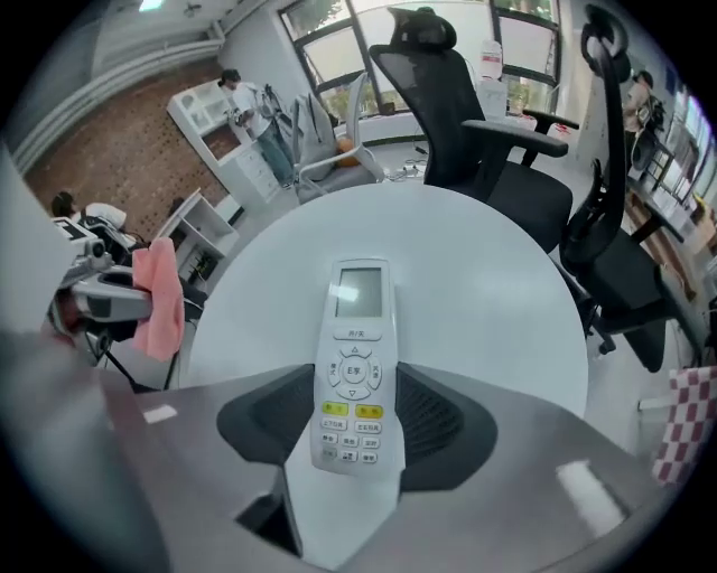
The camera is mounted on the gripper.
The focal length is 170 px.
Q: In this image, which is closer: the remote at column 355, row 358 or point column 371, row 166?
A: the remote at column 355, row 358
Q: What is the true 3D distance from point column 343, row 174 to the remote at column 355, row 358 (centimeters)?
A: 92.7 cm
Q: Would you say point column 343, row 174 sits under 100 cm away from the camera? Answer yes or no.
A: yes
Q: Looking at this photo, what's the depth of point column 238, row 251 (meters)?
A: 1.671 m
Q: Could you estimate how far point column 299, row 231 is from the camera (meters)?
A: 0.256 m
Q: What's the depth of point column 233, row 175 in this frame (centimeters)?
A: 168.7 cm
